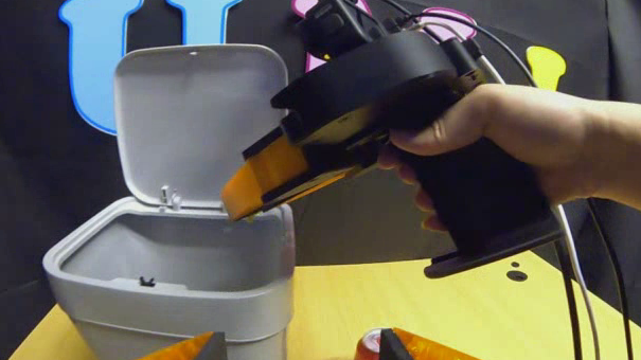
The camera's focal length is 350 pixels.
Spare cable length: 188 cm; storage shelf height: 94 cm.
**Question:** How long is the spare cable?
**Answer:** The spare cable is 188 cm long.

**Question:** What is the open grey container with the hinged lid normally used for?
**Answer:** Holding rubbish

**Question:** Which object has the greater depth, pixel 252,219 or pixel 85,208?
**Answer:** pixel 85,208

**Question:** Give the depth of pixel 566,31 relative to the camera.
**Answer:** approximately 59.8cm

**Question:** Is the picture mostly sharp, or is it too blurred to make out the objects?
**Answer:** It is mostly sharp, and the objects are easy to make out.

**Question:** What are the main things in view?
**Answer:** There is a grey bin with its lid up, a hand holding a black and orange gripper device, a red and silver object, cables, and a light wooden table against a dark backdrop with colourful shapes.

